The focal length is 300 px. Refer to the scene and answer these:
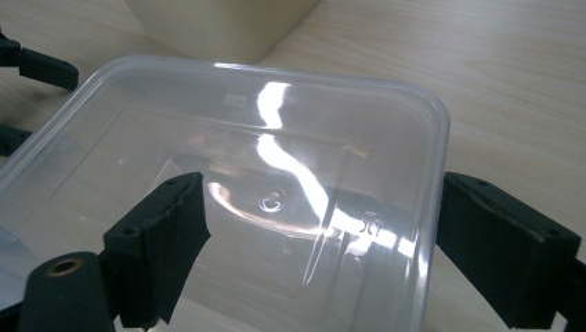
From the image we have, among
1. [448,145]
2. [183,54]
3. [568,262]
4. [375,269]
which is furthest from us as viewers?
[183,54]

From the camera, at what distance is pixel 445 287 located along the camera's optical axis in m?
0.139

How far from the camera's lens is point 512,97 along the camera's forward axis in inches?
7.45

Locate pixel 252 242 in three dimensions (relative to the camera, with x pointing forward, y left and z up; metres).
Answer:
(0.164, 0.022, -0.042)

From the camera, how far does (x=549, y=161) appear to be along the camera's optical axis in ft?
0.537

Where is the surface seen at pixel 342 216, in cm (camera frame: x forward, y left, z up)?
(16.2, -2.7, -2.7)

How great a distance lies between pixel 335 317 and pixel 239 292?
0.159ft

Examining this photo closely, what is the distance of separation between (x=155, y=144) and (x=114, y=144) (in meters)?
0.035

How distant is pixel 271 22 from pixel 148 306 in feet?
0.731

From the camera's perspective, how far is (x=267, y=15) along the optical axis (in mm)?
229

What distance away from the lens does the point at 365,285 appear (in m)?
0.129

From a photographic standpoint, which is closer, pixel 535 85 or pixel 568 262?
pixel 568 262

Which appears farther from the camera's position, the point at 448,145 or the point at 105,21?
the point at 105,21

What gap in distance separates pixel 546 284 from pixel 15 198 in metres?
0.289

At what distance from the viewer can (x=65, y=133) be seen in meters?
0.240

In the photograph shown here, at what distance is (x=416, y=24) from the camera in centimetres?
24.1

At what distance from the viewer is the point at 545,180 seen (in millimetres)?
159

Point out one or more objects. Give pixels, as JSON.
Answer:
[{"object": "clear plastic container", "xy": [242, 172]}]
